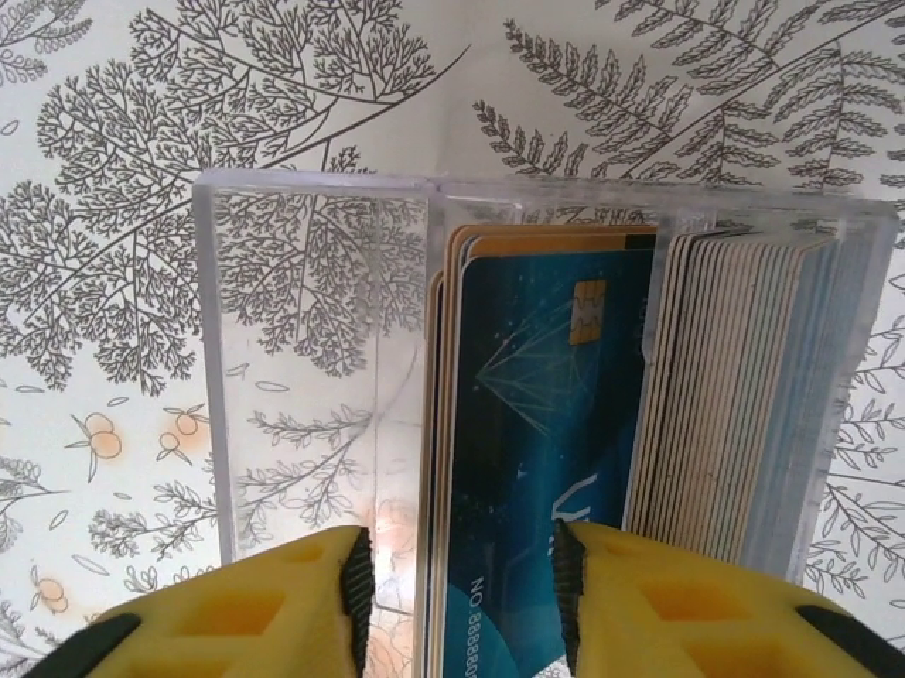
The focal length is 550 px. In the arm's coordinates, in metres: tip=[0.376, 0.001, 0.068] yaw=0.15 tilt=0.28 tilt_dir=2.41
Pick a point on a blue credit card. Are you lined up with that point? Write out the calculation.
Blue credit card: pixel (514, 346)
Where the gripper would land: (463, 548)
Offset right in the image ~ 0.008 m
Offset up in the image ~ 0.035 m
Image right, in the arm's axes = (cos(yaw), sin(yaw)) = (cos(0.15), sin(0.15)) = (0.989, 0.149)
Image up, in the arm's axes = (-sin(yaw), cos(yaw)) = (-0.149, 0.989)
Move = offset right * image right + offset up * image up = 0.008 * (0.989, 0.149) + 0.035 * (-0.149, 0.989) = (0.003, 0.036) m
Target = tip + move = (0.376, 0.001) + (0.003, 0.036) = (0.379, 0.037) m
Distance to move = sqrt(0.003**2 + 0.036**2) = 0.036 m
Lined up (within 0.02 m)? 0.036 >= 0.02, so no
